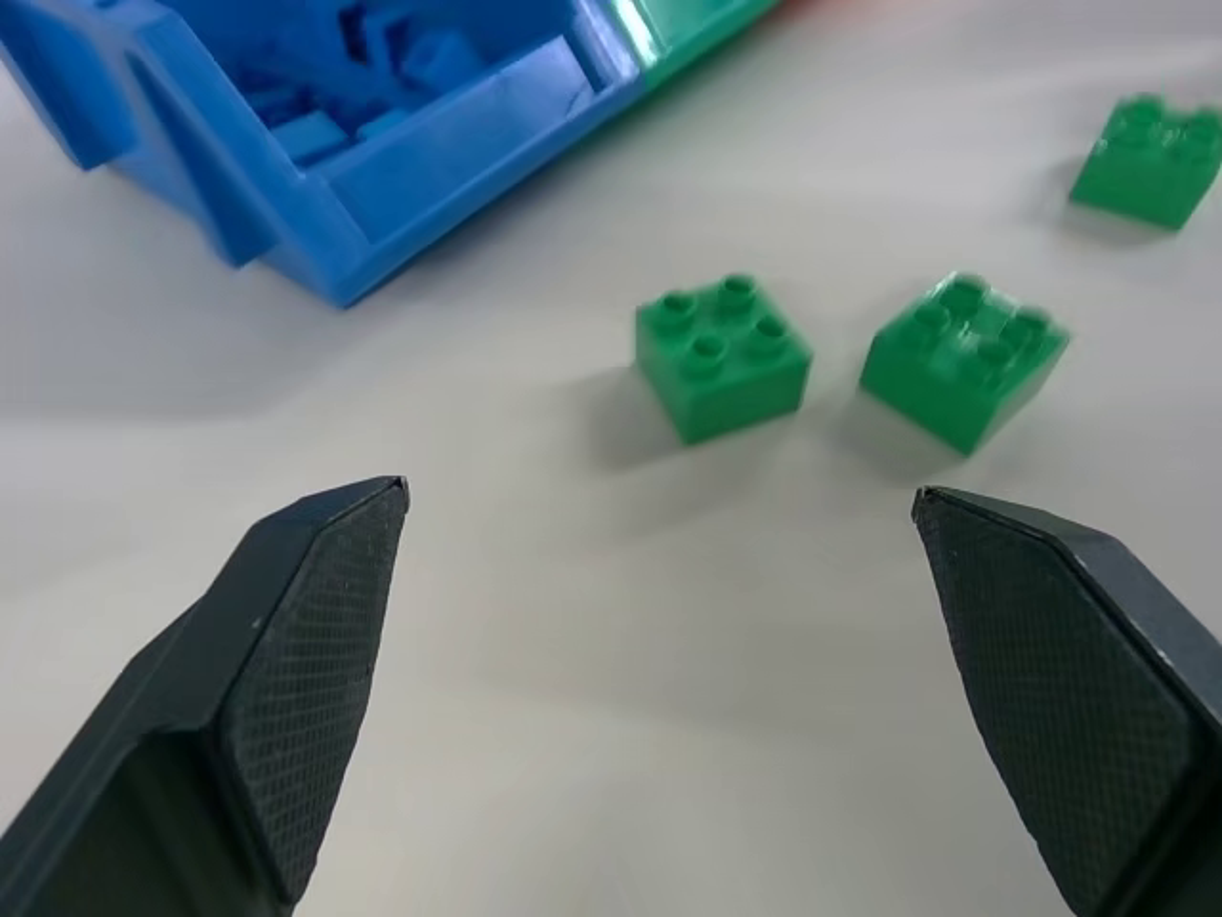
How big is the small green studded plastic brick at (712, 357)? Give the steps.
Actual span ≈ 3.6 cm
Edge pixels: (647, 379), (793, 332)
Span in pixels = √((793 − 647)² + (379 − 332)²) = 153 px
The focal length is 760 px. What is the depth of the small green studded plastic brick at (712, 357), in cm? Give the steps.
Depth = focal length × actual span ÷ span in pixels = 760 × 3.6 ÷ 153 = 17.9 cm
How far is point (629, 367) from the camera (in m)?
0.194
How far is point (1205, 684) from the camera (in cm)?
5.9
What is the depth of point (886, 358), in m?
0.173
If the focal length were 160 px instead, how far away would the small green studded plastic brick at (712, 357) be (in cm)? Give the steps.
Depth = focal length × actual span ÷ span in pixels = 160 × 3.6 ÷ 153 = 3.8 cm
